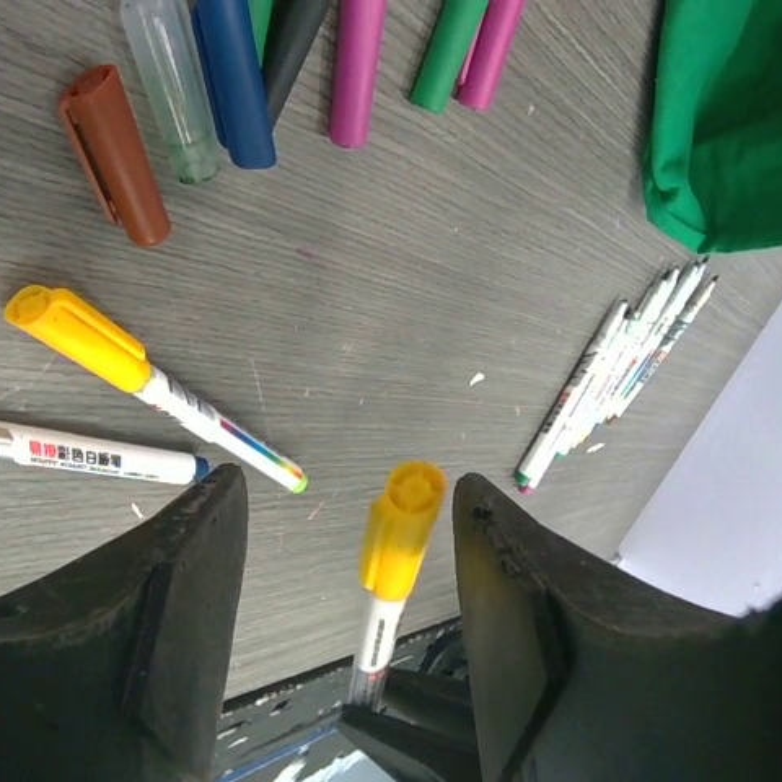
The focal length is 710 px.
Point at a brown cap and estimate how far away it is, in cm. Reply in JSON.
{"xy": [114, 155], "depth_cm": 15.5}
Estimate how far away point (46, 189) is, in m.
0.160
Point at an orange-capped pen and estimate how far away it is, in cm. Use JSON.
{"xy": [150, 383], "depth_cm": 19.8}
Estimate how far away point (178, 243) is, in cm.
19.1
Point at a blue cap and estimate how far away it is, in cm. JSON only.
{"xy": [233, 80], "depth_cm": 15.8}
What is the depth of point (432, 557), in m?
0.438
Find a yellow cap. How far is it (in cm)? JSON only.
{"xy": [401, 530], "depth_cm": 14.2}
